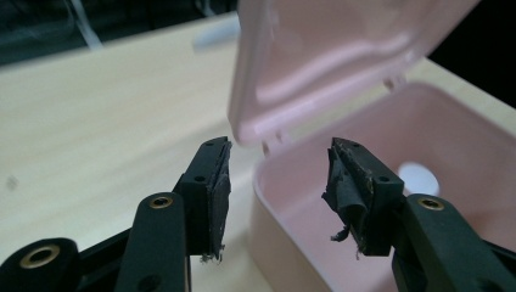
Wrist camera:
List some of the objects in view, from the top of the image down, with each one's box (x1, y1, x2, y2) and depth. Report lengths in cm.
- pink plastic box: [229, 0, 516, 291]; 17.7 cm
- white plastic object: [398, 162, 439, 196]; 26.9 cm

